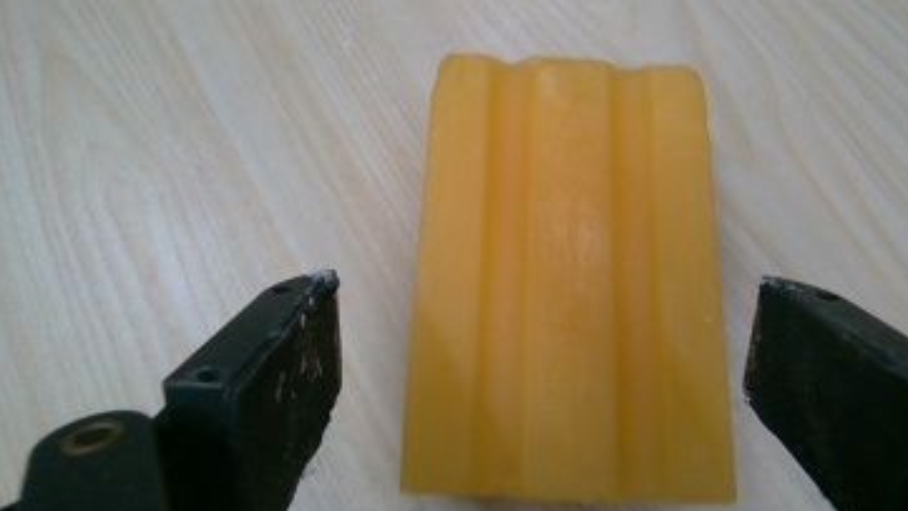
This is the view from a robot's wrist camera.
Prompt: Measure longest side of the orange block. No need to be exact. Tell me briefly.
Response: The span of the orange block along its longest direction is 10 centimetres.

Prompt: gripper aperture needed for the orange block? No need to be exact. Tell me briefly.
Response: For the orange block, the width is 7 centimetres.

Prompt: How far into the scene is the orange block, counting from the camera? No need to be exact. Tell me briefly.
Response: The orange block has a depth from the camera of 13 centimetres.

